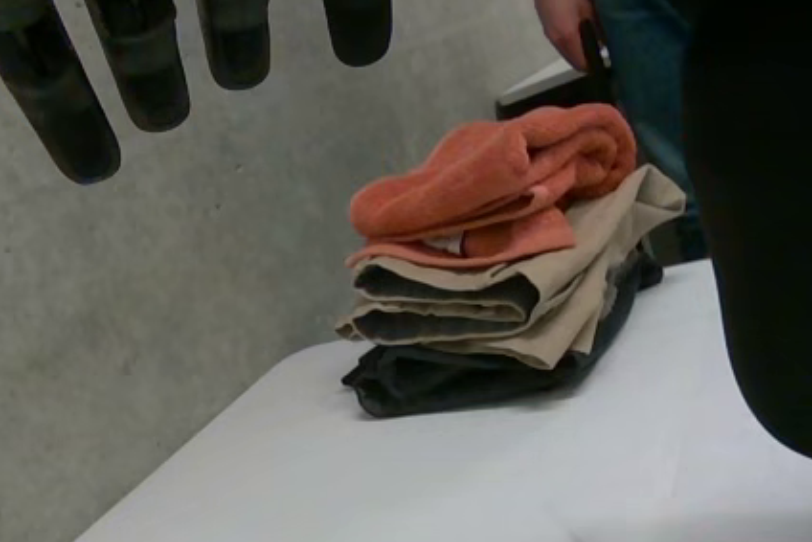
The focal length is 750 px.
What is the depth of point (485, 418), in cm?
58.6
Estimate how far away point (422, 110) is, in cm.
141.0
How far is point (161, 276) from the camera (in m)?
0.841
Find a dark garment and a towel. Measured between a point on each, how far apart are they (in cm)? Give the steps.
Dark garment: pixel (395, 382), depth ≈ 62.6 cm
Towel: pixel (493, 180), depth ≈ 54.7 cm
Gap across the image ≈ 16.5 cm
Depth gap = 62.6 − 54.7 = 7.9 cm
Total distance = √(gap across the image² + depth gap²) = √(16.5² + 7.9²) = 18.3 cm
